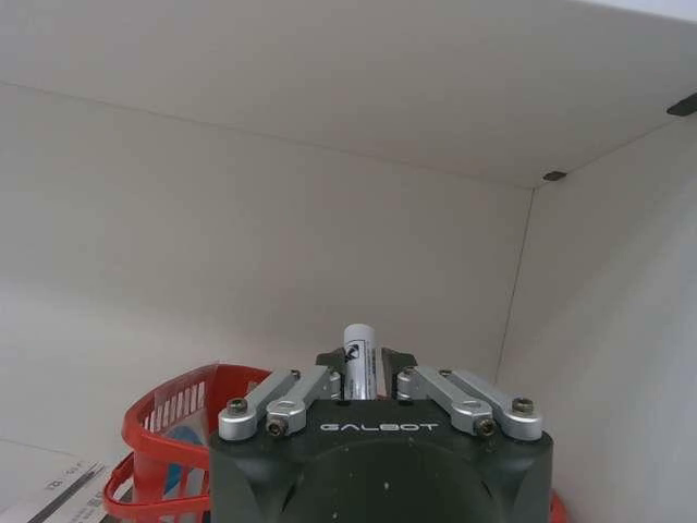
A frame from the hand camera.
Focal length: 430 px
**How much extra depth does the spot at pixel [475, 213] have over the spot at pixel [696, 319], in centimeters? Roughly is fine. Number only.**
20

**Say the depth of the spot at pixel [500, 298]. Answer in centimeters. Roughly is fine. Number only.**
39

**Estimate, in the real 3D scene, the distance from the spot at pixel [405, 272] to the spot at pixel [43, 315]. Answer in centimeters. Roughly is fine. Number only.**
34

**How far does the camera sit from the spot at pixel [108, 393], in centimeters? Roughly is fine. Number only.**
40

**Estimate the camera's range to the spot at pixel [43, 315]. Answer in centimeters. Roughly is fine. Number only.**
40

